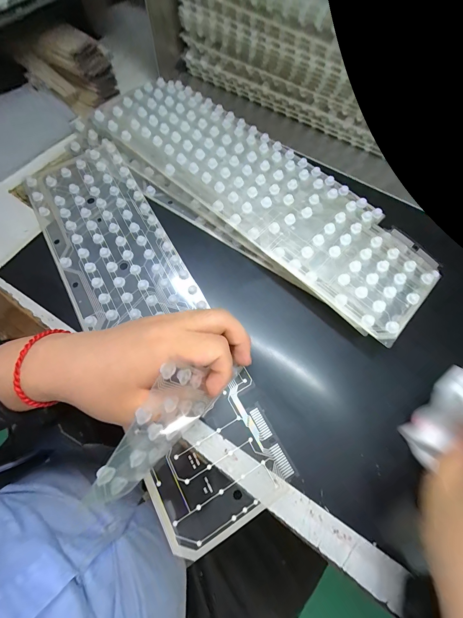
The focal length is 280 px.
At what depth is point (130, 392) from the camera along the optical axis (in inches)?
7.32

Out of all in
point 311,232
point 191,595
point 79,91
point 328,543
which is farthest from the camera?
point 79,91

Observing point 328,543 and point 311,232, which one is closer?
point 328,543

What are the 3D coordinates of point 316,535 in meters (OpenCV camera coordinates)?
(0.063, 0.166, 0.209)

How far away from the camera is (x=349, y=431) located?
0.862 ft

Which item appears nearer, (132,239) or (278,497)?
(278,497)

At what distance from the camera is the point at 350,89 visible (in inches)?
12.80

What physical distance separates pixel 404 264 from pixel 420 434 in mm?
151

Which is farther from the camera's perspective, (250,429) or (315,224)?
(315,224)

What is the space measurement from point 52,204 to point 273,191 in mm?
239

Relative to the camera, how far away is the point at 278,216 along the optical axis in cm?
28.9

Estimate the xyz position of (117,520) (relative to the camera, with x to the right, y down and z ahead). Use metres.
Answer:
(-0.115, 0.212, 0.285)

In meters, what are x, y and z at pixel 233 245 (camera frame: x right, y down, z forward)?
(0.002, -0.068, 0.304)

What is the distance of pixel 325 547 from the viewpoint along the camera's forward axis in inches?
8.11

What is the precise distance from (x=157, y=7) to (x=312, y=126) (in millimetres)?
245

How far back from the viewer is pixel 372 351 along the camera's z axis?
27.5cm

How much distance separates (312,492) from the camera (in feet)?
0.72

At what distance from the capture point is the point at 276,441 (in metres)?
0.23

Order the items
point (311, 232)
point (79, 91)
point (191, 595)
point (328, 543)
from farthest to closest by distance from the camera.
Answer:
point (79, 91), point (191, 595), point (311, 232), point (328, 543)

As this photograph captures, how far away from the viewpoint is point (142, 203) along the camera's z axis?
0.32 metres

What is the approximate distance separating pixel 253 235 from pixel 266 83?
24.7 centimetres

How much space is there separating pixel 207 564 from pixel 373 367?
1.040 ft

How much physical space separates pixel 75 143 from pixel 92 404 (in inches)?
12.96
